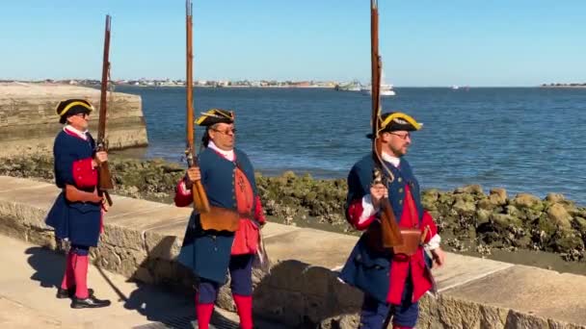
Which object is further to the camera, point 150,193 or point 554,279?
point 150,193

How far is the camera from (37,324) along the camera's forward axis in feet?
17.3

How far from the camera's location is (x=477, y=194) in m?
15.1

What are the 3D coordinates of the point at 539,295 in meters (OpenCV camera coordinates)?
(1.38, 0.74, 4.13)

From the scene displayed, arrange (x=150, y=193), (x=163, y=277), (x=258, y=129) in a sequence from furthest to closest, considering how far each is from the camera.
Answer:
1. (x=258, y=129)
2. (x=150, y=193)
3. (x=163, y=277)

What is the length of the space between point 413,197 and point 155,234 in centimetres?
288

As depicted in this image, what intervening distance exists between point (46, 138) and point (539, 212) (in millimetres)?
16639

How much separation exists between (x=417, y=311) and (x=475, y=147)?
104 ft

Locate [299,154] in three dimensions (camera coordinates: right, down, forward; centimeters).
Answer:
(27, -43, 3169)

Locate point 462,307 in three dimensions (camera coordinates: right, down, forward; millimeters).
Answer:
(950, 804, 4141)

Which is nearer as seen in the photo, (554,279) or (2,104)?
(554,279)

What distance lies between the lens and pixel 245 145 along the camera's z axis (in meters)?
36.4

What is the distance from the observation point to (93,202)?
561 cm

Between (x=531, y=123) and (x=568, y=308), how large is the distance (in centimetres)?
5428

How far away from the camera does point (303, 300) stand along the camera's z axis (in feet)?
16.7

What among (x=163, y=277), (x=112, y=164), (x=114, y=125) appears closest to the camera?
(x=163, y=277)

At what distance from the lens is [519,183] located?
2272 cm

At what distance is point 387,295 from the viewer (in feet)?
12.3

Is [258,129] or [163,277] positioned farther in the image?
[258,129]

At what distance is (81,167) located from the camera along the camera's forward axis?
5.44 metres

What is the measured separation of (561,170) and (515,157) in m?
4.46

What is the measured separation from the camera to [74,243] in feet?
18.6

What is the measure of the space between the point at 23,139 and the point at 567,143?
26317 mm
